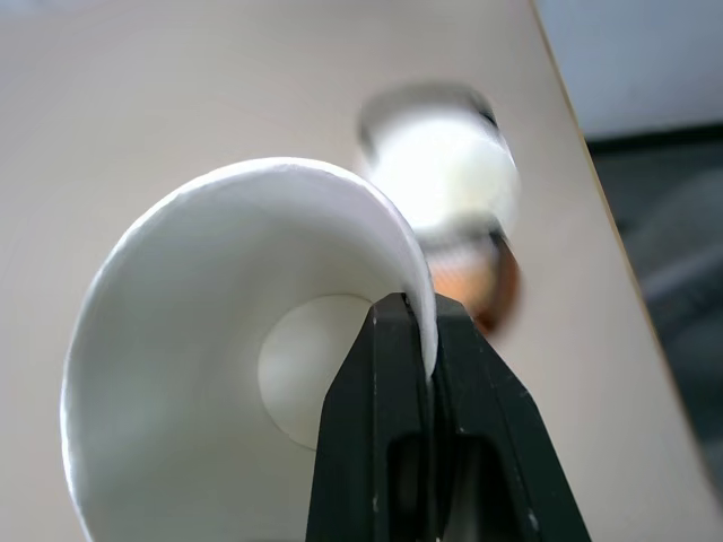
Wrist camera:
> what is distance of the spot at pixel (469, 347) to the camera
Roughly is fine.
3 inches.
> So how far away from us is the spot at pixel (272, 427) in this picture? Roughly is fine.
5 inches.
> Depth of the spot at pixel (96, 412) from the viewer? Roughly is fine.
3 inches.
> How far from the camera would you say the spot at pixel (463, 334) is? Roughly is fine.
3 inches.
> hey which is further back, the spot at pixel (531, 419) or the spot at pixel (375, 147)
The spot at pixel (375, 147).
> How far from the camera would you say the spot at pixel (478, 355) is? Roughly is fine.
3 inches.
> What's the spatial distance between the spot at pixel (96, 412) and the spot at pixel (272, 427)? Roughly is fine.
2 inches.
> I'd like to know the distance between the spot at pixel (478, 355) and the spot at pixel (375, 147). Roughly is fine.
7 inches.
